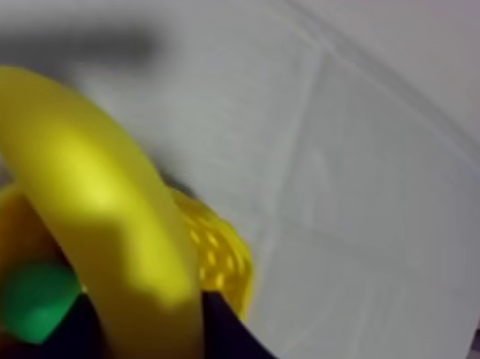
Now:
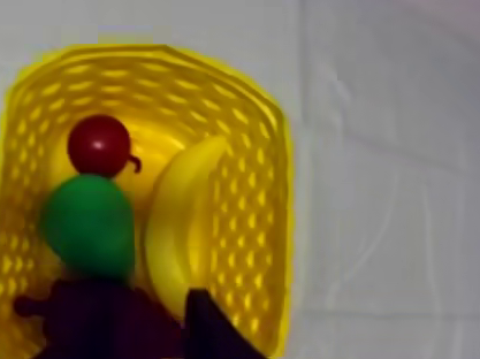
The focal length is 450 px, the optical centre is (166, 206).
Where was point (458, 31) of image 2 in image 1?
[461, 130]
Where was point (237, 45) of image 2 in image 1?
[232, 124]
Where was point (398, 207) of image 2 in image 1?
[339, 304]
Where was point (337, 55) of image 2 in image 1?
[331, 147]
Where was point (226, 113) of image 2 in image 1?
[198, 231]
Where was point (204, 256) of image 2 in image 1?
hidden
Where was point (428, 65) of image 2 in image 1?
[418, 164]
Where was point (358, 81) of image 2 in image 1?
[342, 176]
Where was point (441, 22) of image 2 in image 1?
[447, 118]
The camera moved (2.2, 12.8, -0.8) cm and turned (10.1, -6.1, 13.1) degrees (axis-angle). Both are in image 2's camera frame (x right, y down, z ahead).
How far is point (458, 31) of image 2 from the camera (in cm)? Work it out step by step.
Same point in image 1: (461, 130)
Lens distortion: too large to triangulate
Depth by eye ≈ 48.0 cm
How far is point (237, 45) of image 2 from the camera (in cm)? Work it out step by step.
Same point in image 1: (232, 124)
Lens distortion: too large to triangulate
Depth by eye ≈ 39.3 cm
